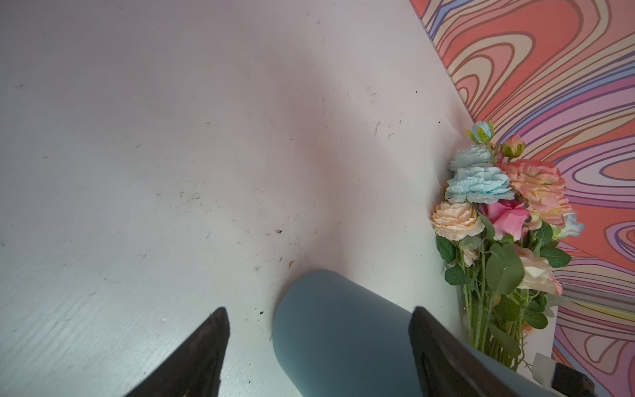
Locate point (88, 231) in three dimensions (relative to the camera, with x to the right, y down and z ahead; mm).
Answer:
(-162, 24, 156)

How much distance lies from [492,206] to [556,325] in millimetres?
696

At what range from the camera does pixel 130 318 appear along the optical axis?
165 mm

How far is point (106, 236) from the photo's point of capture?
16.1 centimetres

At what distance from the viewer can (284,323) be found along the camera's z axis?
20.5 centimetres

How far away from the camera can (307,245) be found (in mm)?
243

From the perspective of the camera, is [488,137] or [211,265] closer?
[211,265]

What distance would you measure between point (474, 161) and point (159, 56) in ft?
1.32

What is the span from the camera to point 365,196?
0.947 feet

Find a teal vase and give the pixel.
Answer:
(343, 336)

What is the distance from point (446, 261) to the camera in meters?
0.36

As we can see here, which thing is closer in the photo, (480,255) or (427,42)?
(480,255)

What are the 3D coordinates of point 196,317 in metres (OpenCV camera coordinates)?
(-0.103, 0.096, 0.187)

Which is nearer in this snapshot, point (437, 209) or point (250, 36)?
point (250, 36)

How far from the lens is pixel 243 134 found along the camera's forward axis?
0.699 feet

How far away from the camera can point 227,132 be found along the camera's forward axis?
0.675 feet

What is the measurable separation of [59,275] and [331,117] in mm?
262

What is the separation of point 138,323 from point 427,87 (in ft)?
1.50
